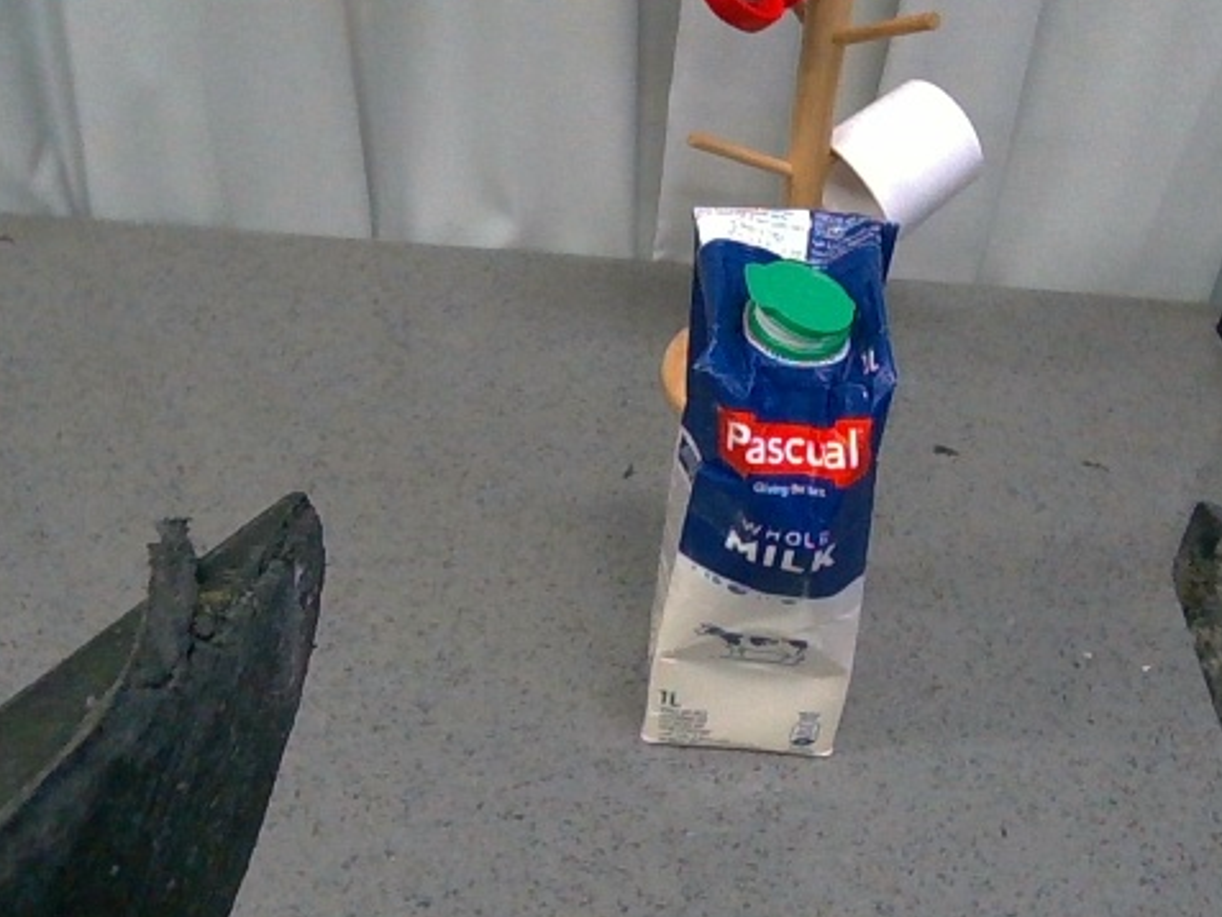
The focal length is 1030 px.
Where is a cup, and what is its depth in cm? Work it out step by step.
Location: (908, 152)
Edges: (859, 113), (934, 210)
Apparent size = √((934 − 859)² + (210 − 113)²) = 123 px
True size ≈ 6.3 cm
Distance from the camera = focal length × true size ÷ apparent size = 1030 × 6.3 ÷ 123 = 52.8 cm
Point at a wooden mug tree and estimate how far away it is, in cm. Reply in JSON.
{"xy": [828, 34], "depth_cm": 47.2}
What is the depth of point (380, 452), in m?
0.529
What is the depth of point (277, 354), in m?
0.595
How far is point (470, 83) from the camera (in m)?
0.657
